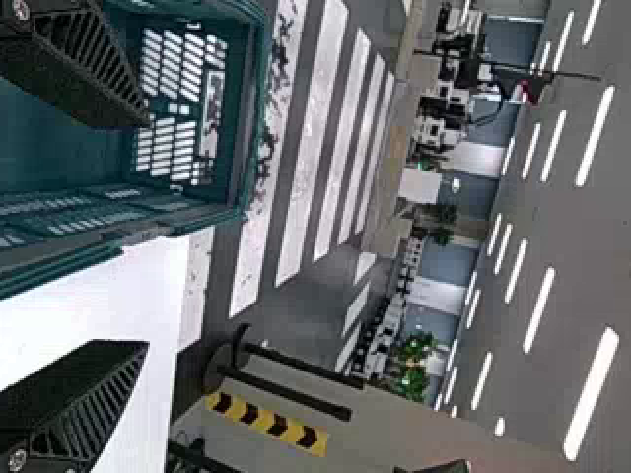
Could you estimate how far point (332, 440) is from the camera?
Around 8.2 feet.

Find the depth of point (422, 312).
About 48.4 feet.

Point (350, 121) or point (231, 233), which one's closer?
point (231, 233)

Using depth, how far is point (580, 316) from point (231, 233)?
approx 12.8 feet

How far into the scene is point (426, 69), counting from the camera?
I'd say 20.6 feet.

Camera-to-point (580, 316) range?
Roughly 14.8 feet from the viewpoint.

